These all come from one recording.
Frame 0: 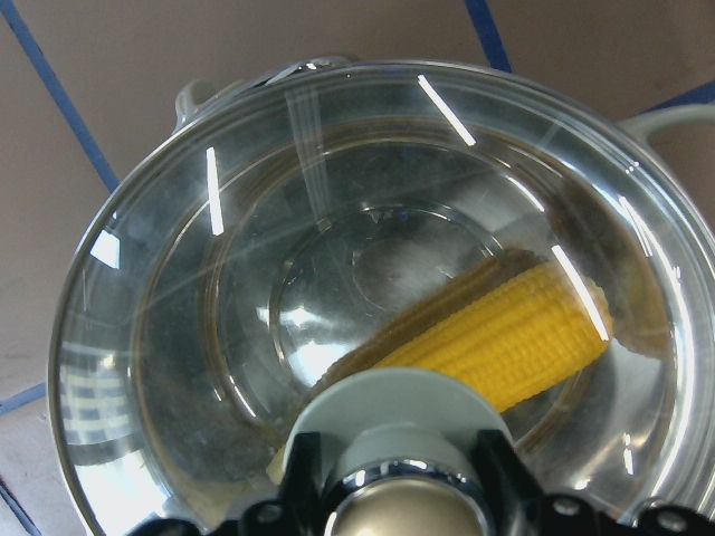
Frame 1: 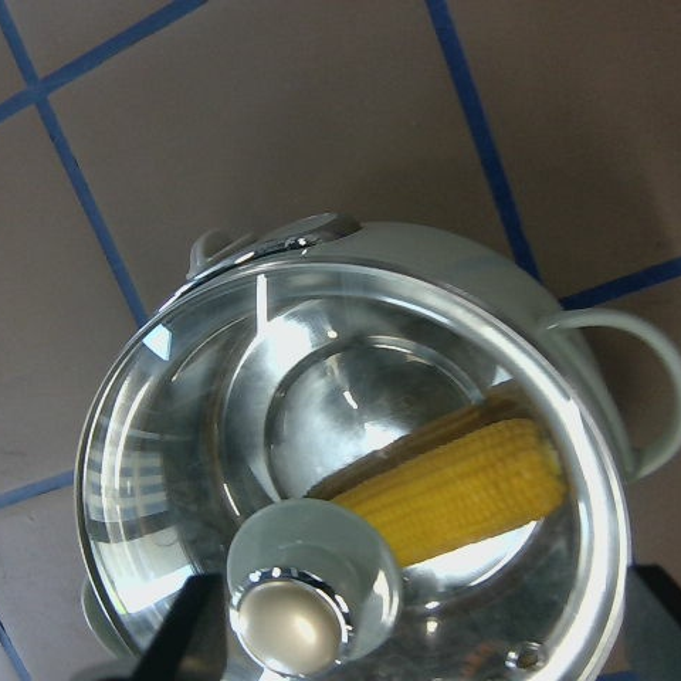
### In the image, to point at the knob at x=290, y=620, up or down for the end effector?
Down.

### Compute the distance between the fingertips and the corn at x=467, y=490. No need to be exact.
15cm.

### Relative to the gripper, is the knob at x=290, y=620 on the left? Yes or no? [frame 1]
Yes.

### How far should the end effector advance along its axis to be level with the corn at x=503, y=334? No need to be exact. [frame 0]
7cm.

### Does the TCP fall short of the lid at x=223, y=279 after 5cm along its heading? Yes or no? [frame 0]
Yes.

